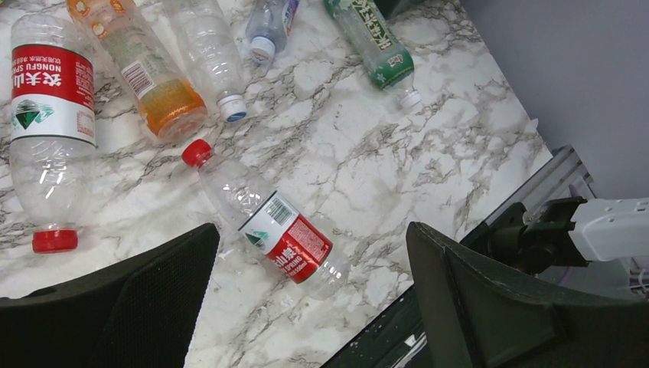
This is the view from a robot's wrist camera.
Operator: Which is nearer the right edge of the frame, the red-labelled bottle at x=256, y=208 or the orange-filled bottle at x=109, y=19?
Robot: the red-labelled bottle
Operator: If y increases upward from the bottom of the image, is the y of the orange-filled bottle at x=109, y=19 minus the y of the red-labelled bottle at x=256, y=208 positive or negative?
Robot: positive
Operator: If the picture were rotated 90 degrees to the right, would the orange-filled bottle at x=109, y=19 sit below or above the red-labelled bottle at x=256, y=208?
Robot: above
